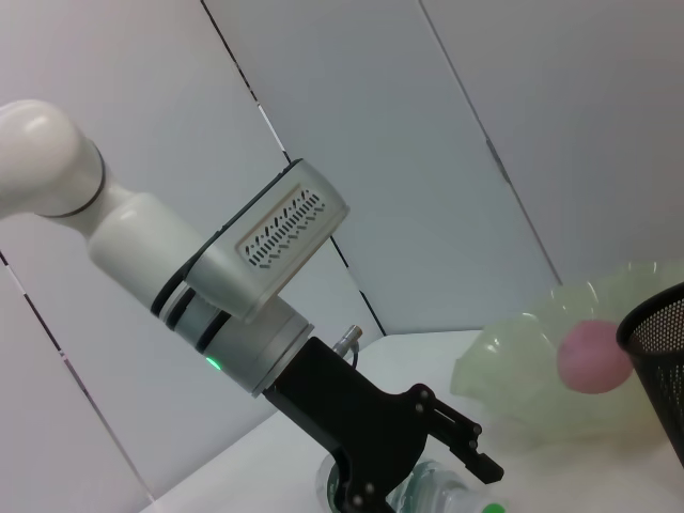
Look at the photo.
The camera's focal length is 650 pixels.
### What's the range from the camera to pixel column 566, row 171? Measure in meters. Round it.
0.58 m

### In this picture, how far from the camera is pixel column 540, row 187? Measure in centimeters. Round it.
61 cm

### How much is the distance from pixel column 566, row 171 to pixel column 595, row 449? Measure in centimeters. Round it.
25 cm

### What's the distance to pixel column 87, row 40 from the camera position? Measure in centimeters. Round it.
87 cm

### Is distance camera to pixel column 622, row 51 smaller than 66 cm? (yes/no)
Yes

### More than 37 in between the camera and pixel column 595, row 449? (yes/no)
No

